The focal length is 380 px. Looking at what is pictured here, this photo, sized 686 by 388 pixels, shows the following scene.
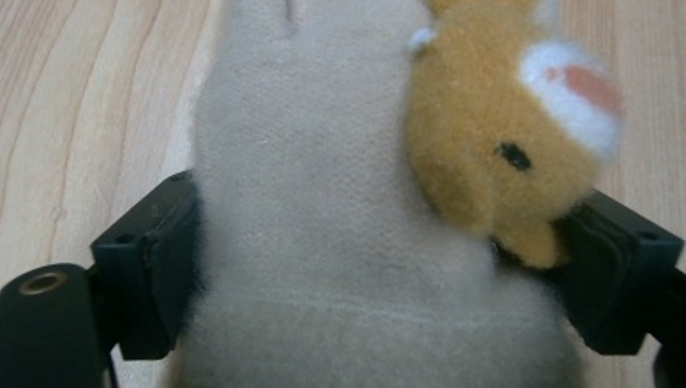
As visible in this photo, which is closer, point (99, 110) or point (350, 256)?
point (350, 256)

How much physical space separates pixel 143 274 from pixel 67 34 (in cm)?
10.0

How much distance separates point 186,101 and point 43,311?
0.235 feet

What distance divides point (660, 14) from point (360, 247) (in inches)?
5.13

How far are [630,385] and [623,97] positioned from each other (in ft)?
0.262

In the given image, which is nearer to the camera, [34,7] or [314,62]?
[314,62]

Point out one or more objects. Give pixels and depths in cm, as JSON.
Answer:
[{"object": "orange animal", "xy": [496, 138], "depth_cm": 6.7}]

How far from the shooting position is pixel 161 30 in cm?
12.0

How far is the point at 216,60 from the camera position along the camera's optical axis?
11.4 centimetres

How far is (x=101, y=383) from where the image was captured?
48 millimetres

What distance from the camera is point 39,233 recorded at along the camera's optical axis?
10.1 cm

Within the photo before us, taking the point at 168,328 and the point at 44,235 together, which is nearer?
the point at 168,328

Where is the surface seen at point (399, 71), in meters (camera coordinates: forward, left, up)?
(0.079, -0.012, 0.025)

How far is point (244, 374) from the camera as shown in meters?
0.067

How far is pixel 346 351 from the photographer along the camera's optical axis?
6.6 centimetres

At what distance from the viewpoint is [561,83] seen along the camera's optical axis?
0.067 metres

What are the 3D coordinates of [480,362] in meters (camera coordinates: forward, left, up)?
(0.068, -0.025, -0.030)

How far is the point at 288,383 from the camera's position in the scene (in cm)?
6.5
